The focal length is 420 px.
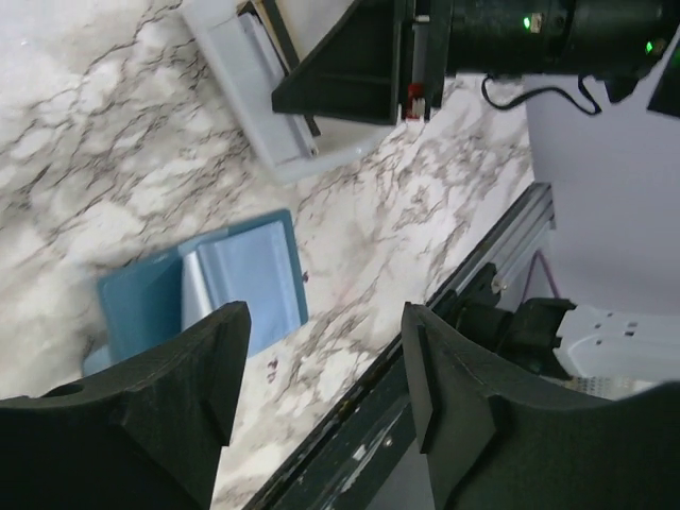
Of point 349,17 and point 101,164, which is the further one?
point 101,164

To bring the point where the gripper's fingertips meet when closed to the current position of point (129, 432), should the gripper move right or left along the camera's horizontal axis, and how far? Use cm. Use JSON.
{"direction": "left", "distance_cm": 2.8}

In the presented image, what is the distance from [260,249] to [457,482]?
25.3 centimetres

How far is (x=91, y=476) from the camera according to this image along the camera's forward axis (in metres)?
0.060

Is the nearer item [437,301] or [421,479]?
[437,301]

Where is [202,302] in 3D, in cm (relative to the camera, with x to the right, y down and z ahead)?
(-9.6, 2.9, 28.3)

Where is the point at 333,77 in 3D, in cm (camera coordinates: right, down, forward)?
(-0.6, -10.4, 23.6)

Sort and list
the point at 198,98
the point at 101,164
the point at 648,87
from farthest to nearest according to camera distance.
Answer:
the point at 648,87, the point at 198,98, the point at 101,164

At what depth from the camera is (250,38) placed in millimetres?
271

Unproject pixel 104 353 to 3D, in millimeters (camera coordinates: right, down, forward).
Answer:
(-151, 59, 260)

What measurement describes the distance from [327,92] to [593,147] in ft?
1.729

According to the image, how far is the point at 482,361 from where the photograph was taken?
0.089 metres

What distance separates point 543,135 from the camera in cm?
64.1

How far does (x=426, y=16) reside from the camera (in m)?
0.220

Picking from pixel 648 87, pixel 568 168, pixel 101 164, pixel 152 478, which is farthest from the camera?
pixel 568 168

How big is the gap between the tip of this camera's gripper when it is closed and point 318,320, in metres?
0.239

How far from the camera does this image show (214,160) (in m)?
0.292

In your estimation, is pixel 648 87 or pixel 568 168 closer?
pixel 648 87

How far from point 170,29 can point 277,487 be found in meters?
0.381

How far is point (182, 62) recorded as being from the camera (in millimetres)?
266

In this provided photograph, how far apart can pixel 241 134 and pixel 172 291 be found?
0.123 m

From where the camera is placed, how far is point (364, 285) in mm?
423

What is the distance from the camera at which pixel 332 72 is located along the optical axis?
0.773 feet

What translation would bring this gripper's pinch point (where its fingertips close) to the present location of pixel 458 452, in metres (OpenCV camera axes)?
(0.030, 0.019, -0.067)

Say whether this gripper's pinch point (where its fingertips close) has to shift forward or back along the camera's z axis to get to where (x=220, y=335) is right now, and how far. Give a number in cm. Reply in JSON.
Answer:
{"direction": "back", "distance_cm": 3.4}

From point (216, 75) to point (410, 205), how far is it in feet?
0.808

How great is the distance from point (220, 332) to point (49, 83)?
0.199 meters
